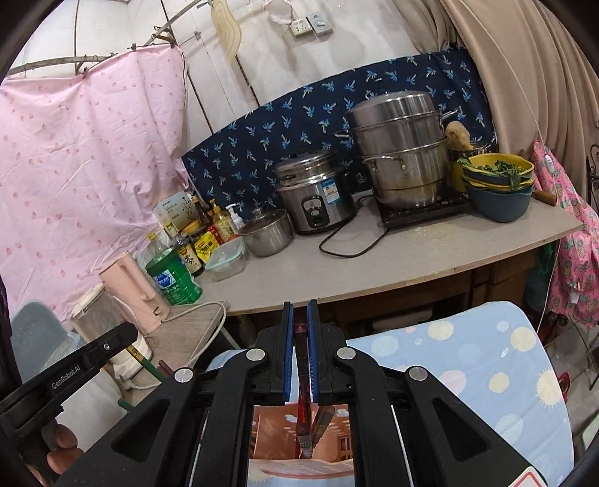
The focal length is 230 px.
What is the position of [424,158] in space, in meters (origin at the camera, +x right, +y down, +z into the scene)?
(0.317, -0.240, 0.503)

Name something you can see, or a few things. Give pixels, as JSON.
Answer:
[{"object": "dark red chopstick", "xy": [301, 393]}]

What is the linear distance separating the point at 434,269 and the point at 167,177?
3.637 ft

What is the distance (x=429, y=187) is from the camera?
551mm

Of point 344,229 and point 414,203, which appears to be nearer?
point 414,203

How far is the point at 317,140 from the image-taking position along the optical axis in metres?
0.872

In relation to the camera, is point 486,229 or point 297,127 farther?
point 297,127

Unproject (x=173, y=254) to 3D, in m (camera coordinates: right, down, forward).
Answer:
(-0.402, 0.008, 0.652)

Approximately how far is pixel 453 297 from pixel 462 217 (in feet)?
0.827

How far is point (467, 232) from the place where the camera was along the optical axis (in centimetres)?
48.3

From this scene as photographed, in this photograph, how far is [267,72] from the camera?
0.831m

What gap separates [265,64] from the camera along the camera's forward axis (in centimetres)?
80.9

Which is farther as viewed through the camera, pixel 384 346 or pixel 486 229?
pixel 486 229

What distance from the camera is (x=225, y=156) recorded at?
982 millimetres

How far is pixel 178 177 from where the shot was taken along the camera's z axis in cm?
100.1

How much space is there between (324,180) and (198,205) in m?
0.590

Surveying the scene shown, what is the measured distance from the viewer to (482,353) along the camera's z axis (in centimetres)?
25.6

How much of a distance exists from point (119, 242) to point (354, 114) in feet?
2.898
